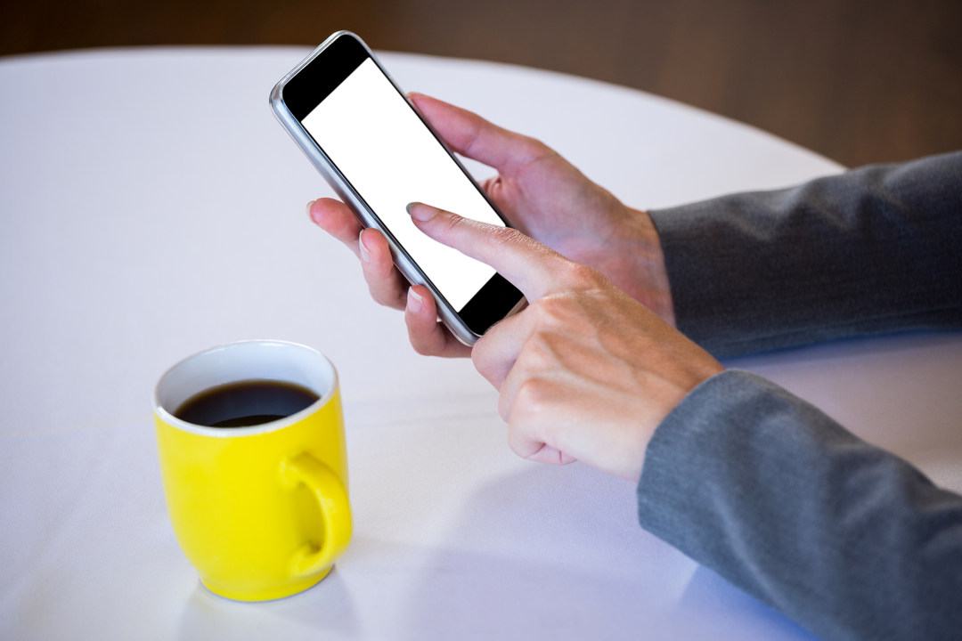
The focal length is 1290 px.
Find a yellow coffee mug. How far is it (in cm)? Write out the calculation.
Location: (256, 474)
Endpoints: (240, 342), (272, 597)
Apparent span = √((272 − 240)² + (597 − 342)²) = 257 px
Physical span ≈ 10.2 cm
Distance from the camera = focal length × physical span ÷ apparent span = 1290 × 10.2 ÷ 257 = 51.2 cm
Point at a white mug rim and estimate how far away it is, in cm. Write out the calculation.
Location: (251, 427)
Endpoints: (155, 409), (338, 382)
Apparent span = √((338 − 155)² + (409 − 382)²) = 185 px
Physical span ≈ 7.2 cm
Distance from the camera = focal length × physical span ÷ apparent span = 1290 × 7.2 ÷ 185 = 50.2 cm
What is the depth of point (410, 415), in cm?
64.6
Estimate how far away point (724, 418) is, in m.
0.511
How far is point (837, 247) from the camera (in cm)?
71.1
